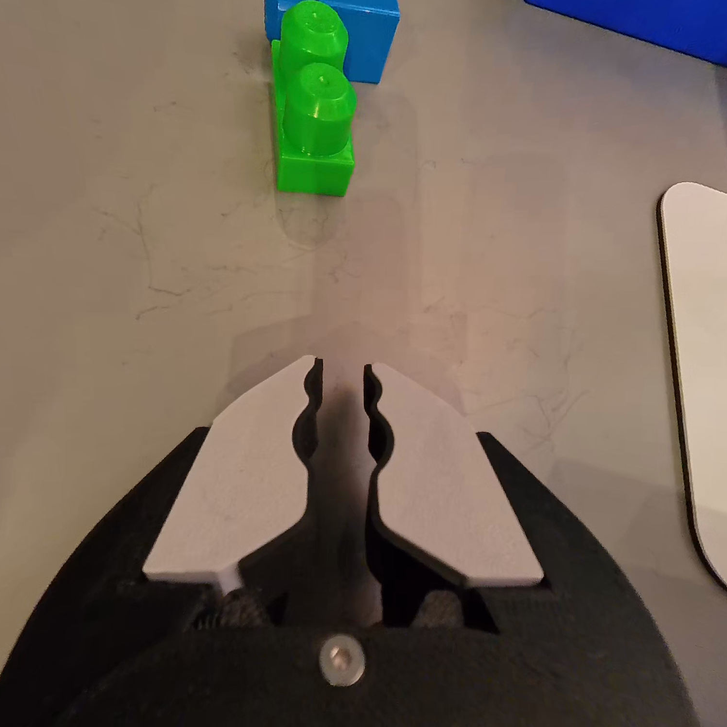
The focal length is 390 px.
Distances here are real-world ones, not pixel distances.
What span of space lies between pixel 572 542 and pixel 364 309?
0.12 m

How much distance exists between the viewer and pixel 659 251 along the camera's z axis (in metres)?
0.23

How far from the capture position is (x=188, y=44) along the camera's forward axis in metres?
0.19

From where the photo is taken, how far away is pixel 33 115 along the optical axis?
0.16 metres

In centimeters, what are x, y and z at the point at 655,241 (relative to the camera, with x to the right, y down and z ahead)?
(16.2, -6.7, 23.3)

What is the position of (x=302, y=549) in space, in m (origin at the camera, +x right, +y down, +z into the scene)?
(-0.012, 0.035, 0.069)

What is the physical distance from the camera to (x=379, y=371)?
4.71 inches

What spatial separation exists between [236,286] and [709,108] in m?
0.34

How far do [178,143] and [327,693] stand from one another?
20.1 cm

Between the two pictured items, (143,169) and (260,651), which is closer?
(260,651)

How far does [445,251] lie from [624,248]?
0.11 m

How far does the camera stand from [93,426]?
0.13 meters

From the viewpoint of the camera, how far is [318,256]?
0.564ft

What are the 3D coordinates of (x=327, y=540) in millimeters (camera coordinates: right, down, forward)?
(-14, 64, 135)

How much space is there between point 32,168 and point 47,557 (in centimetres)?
14.5

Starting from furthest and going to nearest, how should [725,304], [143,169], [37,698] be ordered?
[725,304] → [143,169] → [37,698]

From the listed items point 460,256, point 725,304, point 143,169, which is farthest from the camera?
point 725,304

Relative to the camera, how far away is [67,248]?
14.4cm

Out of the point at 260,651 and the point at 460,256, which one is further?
the point at 460,256

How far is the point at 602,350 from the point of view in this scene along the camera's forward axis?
0.20 metres

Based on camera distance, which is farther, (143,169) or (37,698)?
(143,169)

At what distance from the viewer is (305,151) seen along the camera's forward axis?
0.16 metres

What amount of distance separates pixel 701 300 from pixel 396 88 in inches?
7.81
